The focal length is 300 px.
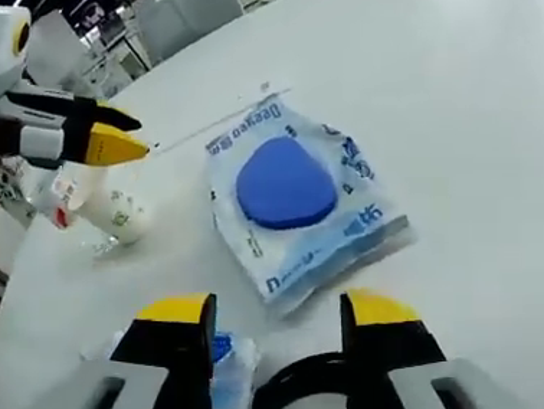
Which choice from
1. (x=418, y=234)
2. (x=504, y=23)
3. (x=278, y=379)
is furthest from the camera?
(x=504, y=23)

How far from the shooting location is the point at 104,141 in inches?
7.77

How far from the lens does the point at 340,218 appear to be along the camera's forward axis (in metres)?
0.217

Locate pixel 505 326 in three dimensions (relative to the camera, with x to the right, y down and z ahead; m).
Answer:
(0.130, 0.076, 0.125)

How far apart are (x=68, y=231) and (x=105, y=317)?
269 millimetres

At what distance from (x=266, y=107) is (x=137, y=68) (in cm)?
390.8

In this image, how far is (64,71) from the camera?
3741 millimetres

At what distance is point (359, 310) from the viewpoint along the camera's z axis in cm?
9.8

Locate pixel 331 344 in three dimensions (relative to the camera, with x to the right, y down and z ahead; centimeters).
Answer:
(3.6, 8.9, 17.4)

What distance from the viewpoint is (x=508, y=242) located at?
0.491ft

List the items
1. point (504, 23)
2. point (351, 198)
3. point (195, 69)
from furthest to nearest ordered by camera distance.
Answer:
point (195, 69)
point (504, 23)
point (351, 198)

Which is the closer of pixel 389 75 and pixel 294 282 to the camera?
pixel 294 282

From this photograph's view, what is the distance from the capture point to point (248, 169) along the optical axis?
293 millimetres

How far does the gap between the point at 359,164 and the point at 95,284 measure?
0.332 m

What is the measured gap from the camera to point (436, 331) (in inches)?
5.79

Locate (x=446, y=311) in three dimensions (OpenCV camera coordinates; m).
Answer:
(0.101, 0.067, 0.151)

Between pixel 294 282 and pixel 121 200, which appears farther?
pixel 121 200

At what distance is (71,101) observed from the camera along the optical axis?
0.666 feet

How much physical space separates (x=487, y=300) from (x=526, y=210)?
0.222 ft

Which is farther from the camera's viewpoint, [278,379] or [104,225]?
[104,225]

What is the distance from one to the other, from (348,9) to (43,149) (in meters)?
0.552

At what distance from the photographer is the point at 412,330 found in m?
0.082

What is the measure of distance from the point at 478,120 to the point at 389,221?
0.440 feet
